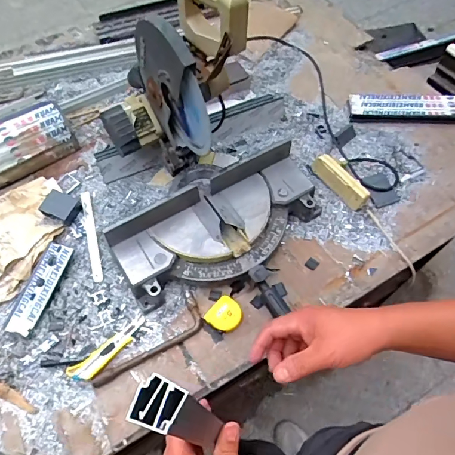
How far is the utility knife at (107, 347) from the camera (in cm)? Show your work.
Opposite edges: (69, 377), (145, 320)
Actual size across the view ≈ 19.1 cm
Size in the image = √((145 - 69)² + (377 - 320)²) = 95 px
Focal length ≈ 410 px
Distance = focal length · actual size / size in the image = 410 · 19.1 / 95 = 82.4 cm
